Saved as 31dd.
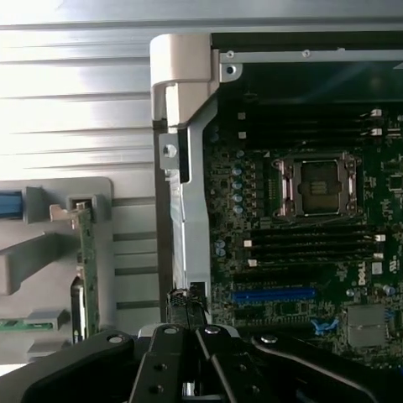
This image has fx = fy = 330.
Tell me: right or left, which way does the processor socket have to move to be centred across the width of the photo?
Left
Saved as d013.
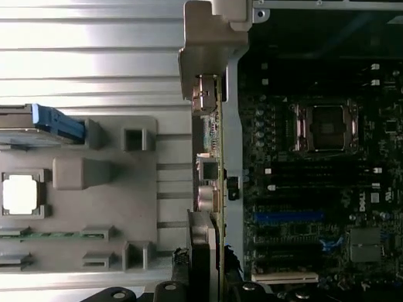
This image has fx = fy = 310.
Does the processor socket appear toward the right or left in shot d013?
Right
